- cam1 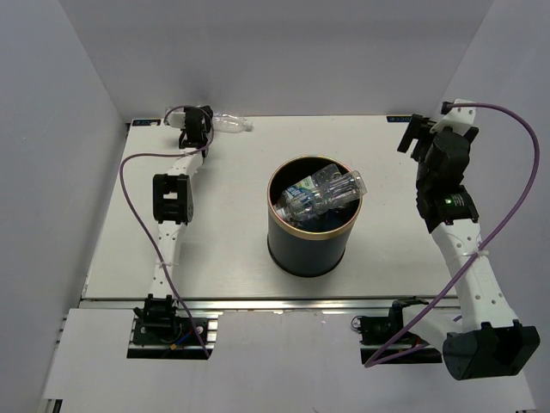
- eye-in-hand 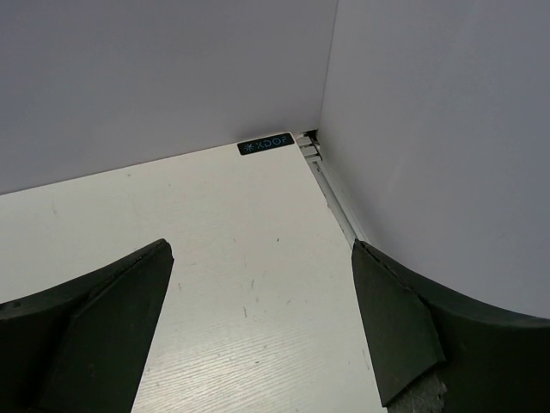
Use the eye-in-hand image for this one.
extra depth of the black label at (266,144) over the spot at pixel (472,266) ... 28.2 cm
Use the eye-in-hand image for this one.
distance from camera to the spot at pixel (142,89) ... 51.3 cm
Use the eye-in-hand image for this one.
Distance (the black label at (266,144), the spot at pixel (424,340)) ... 60.6 cm
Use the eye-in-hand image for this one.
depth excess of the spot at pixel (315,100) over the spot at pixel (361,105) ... 12.1 cm
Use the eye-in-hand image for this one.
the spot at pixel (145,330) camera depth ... 12.0 cm
